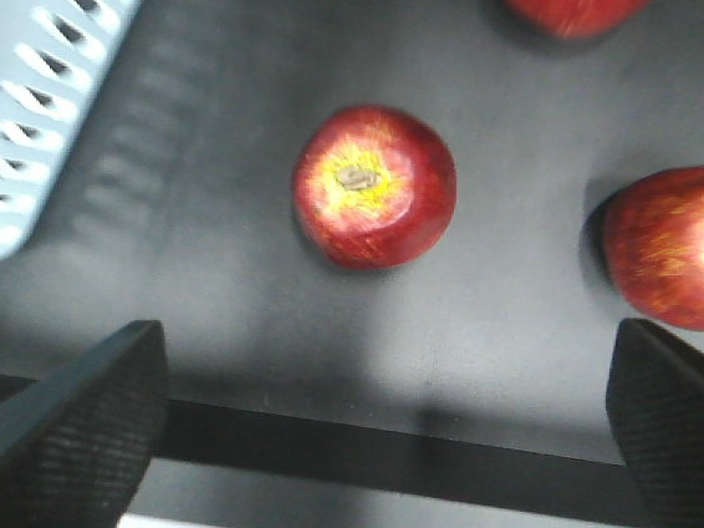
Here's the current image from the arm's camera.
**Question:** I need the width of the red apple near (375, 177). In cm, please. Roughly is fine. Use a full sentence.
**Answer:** The red apple near (375, 177) measures 7 cm across.

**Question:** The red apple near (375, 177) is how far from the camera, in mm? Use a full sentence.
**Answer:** The estimated depth of the red apple near (375, 177) from the camera is 247 mm.

